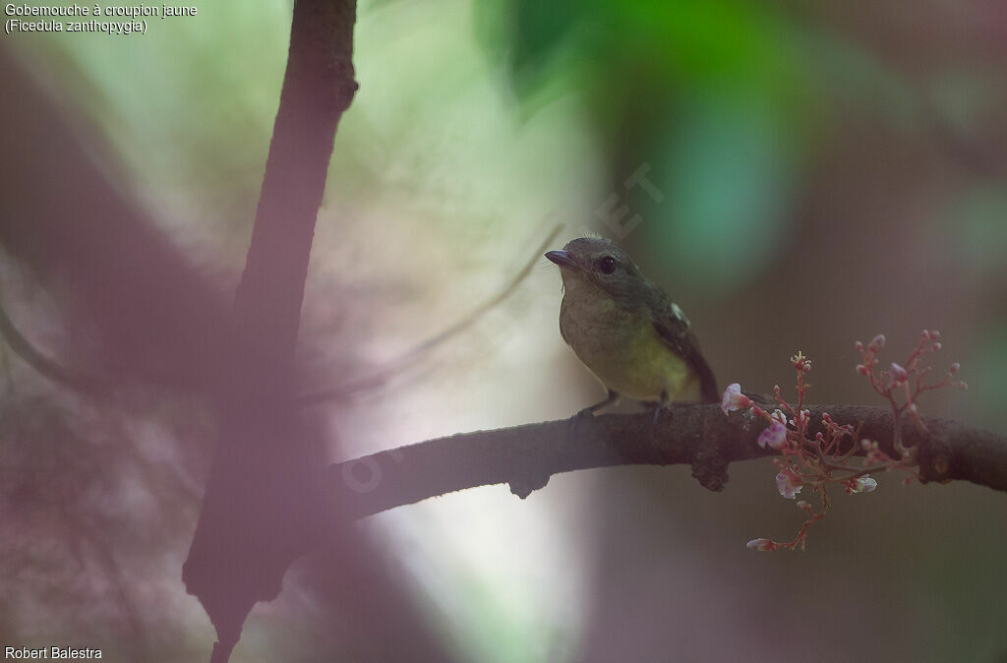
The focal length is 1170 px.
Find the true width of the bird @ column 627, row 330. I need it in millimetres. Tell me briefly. 54 millimetres
